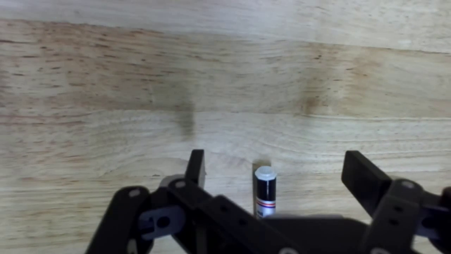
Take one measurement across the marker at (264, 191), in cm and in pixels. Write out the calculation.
Real span ≈ 1.4 cm
Endpoints: (256, 192), (275, 191)
Apparent span = √((275 - 256)² + (192 - 191)²) = 19 px
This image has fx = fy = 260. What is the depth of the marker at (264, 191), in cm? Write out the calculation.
Distance from the camera = focal length · real span / apparent span = 260 · 1.4 / 19 = 19.2 cm
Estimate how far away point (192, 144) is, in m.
0.19
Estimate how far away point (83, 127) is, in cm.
17.2
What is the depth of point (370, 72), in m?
0.19
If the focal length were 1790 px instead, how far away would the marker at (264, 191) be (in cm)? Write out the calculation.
Distance from the camera = focal length · real span / apparent span = 1790 · 1.4 / 19 = 131.9 cm
